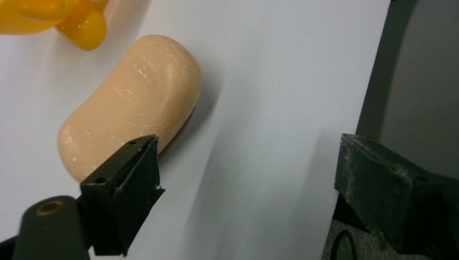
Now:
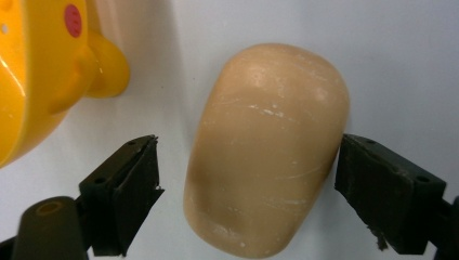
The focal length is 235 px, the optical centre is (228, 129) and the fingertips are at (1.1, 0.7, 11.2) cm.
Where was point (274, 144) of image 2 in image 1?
[135, 96]
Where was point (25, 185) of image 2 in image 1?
out of view
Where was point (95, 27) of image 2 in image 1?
[100, 4]
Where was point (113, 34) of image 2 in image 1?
[109, 13]
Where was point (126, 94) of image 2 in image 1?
[94, 51]
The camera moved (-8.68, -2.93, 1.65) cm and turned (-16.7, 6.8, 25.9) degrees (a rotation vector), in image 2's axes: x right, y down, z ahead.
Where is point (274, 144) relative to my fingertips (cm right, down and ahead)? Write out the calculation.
Match in image 1: (135, 96)
Lens distortion: small
Corrected for the turn = (135, 96) rotated by (16.7, -6.8, -25.9) degrees = (73, 78)
Disparity in x = 73 - 274 = -201 px
Pixels from centre = 73 - 228 = -155 px
Depth = (focal length · move right - pixels from centre · move ahead) / disparity = (235 · (-8.68) - (-155) · 1.65) / (-201) = (-2039.8 - (-255.75)) / (-201) = -1784.05 / (-201) = 8.9 cm
Right of the camera = (x - centre x) · depth / focal length = (274 - 228) · 8.9 / 235 = 1.7 cm
Down from the camera = (y - centre y) · depth / focal length = (144 - 129) · 8.9 / 235 = 0.6 cm
From the fingertips = (right, down, depth) - fingertips = (1.7, 0.6, 8.9) - (1.1, 0.7, 11.2) = (0.6, -0.1, -2.3) cm
Between the fingers? yes
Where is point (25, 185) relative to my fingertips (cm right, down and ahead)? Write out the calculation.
Match in image 1: out of view, so can't triangulate
Depth by eye ≈ 14.8 cm
Right of the camera = (x - centre x) · depth / focal length = (25 - 228) · 14.8 / 235 = -12.8 cm
Down from the camera = (y - centre y) · depth / focal length = (185 - 129) · 14.8 / 235 = 3.5 cm
From the fingertips = (right, down, depth) - fingertips = (-12.8, 3.5, 14.8) - (1.1, 0.7, 11.2) = (-13.9, 2.8, 3.6) cm
Between the fingers? no
